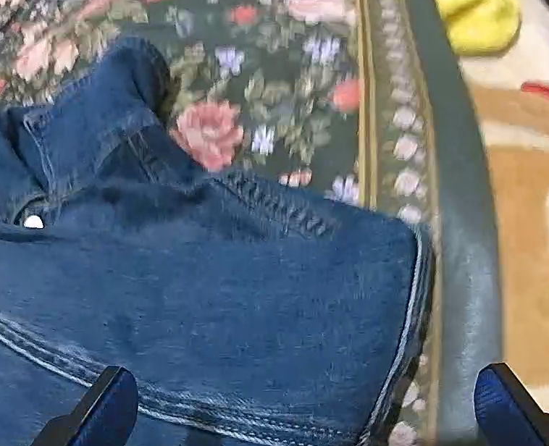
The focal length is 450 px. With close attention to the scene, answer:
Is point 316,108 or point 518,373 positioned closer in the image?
point 518,373

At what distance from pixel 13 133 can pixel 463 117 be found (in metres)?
0.323

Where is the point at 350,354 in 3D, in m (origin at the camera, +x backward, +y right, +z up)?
(-0.153, 0.027, -0.047)

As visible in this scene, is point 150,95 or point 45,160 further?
point 45,160

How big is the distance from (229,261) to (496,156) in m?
0.133

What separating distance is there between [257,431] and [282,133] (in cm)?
15.9

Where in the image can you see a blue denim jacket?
(156,305)

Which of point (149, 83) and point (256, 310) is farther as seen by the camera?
point (149, 83)

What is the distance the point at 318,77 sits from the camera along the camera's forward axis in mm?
243

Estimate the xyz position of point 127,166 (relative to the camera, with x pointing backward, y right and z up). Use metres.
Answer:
(-0.233, -0.080, 0.031)

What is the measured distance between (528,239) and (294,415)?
0.393 ft

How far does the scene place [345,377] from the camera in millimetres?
148

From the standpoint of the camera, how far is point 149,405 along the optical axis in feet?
0.476

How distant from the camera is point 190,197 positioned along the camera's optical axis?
218 millimetres

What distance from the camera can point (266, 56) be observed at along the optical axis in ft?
0.894

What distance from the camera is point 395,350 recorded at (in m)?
0.155

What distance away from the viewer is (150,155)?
232 millimetres

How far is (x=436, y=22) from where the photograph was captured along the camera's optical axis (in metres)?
0.278
